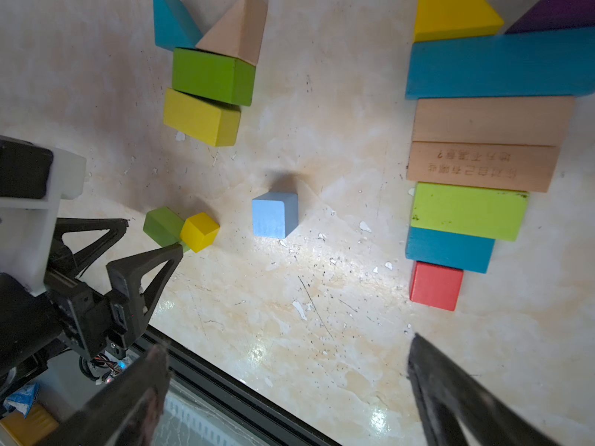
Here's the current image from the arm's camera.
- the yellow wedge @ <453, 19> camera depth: 13.3cm
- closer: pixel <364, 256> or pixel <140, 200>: Pixel <364, 256>
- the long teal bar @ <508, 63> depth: 14.1cm
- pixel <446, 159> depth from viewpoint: 16.4cm
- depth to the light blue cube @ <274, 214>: 20.3cm
